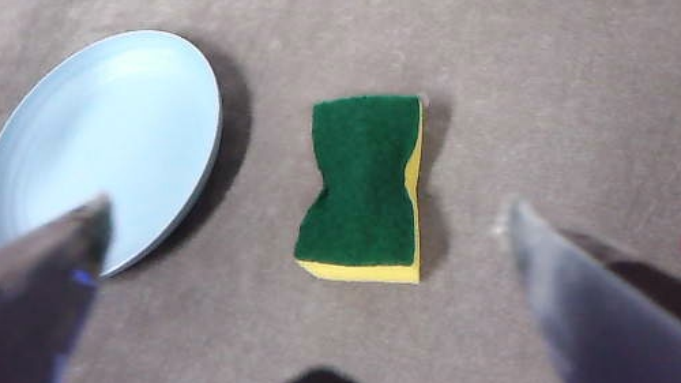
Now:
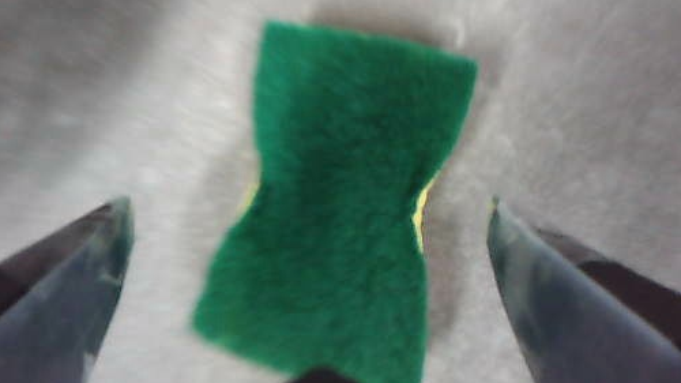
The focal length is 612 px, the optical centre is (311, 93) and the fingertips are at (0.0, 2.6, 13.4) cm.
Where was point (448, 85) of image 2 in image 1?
[405, 109]
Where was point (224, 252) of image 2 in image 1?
[307, 219]
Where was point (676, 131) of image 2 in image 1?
[554, 120]
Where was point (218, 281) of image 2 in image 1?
[305, 230]
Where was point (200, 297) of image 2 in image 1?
[297, 240]
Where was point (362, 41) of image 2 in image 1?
[358, 99]
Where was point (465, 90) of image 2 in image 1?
[414, 110]
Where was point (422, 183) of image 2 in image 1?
[403, 162]
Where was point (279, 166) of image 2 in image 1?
[329, 169]
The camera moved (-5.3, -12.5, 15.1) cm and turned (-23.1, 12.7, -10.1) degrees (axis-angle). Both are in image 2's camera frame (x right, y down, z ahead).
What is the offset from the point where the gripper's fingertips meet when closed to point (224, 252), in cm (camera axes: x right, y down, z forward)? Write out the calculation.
Same point in image 1: (307, 219)
Lens distortion: small
With the camera's turn undone = (307, 219) rotated by (23.1, -12.7, 10.1) degrees = (167, -46)
Parallax in y = -46 - 252 = -298 px
Pixels from centre = -46 - 93 = -139 px
Depth = (focal length * move down - pixels from centre * move ahead) / parallax = (612 * (-12.5) - (-139) * 15.1) / (-298) = (-7650 - (-2098.9)) / (-298) = -5551.1 / (-298) = 18.6 cm
Right of the camera = (x - centre x) * depth / focal length = (224 - 311) * 18.6 / 612 = -2.6 cm
Down from the camera = (y - centre y) * depth / focal length = (252 - 93) * 18.6 / 612 = 4.8 cm
Offset = (right, down, depth) - fingertips = (-2.6, 4.8, 18.6) - (0.0, 2.6, 13.4) = (-2.6, 2.2, 5.2) cm
Between the fingers? no
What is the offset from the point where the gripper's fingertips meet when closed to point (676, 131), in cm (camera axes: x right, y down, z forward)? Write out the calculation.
Same point in image 1: (554, 120)
Lens distortion: small
With the camera's turn undone = (554, 120) rotated by (23.1, -12.7, 10.1) degrees = (429, -99)
Parallax in x = 429 - 676 = -247 px
Pixels from centre = 429 - 311 = 118 px
Depth = (focal length * move right - pixels from centre * move ahead) / parallax = (612 * (-5.3) - 118 * 15.1) / (-247) = (-3243.6 - 1781.8) / (-247) = -5025.4 / (-247) = 20.3 cm
Right of the camera = (x - centre x) * depth / focal length = (676 - 311) * 20.3 / 612 = 12.1 cm
Down from the camera = (y - centre y) * depth / focal length = (131 - 93) * 20.3 / 612 = 1.3 cm
Offset = (right, down, depth) - fingertips = (12.1, 1.3, 20.3) - (0.0, 2.6, 13.4) = (12.1, -1.3, 6.9) cm
Between the fingers? no
